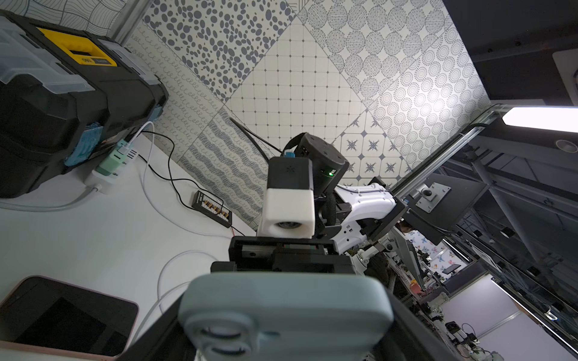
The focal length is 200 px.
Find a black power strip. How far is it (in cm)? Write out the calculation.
Position in the image: (205, 205)
Endpoints: (194, 198), (231, 219)
Apparent size = sqrt((231 - 194)^2 + (219 - 198)^2) = 43 px
Physical size ≈ 13.8 cm
Depth = focal length * physical size / apparent size = 200 * 13.8 / 43 = 64.2 cm
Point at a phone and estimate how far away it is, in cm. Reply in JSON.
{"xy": [61, 319], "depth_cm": 26.4}
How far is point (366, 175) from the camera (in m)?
0.806
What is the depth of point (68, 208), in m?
0.365
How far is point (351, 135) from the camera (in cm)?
74.5
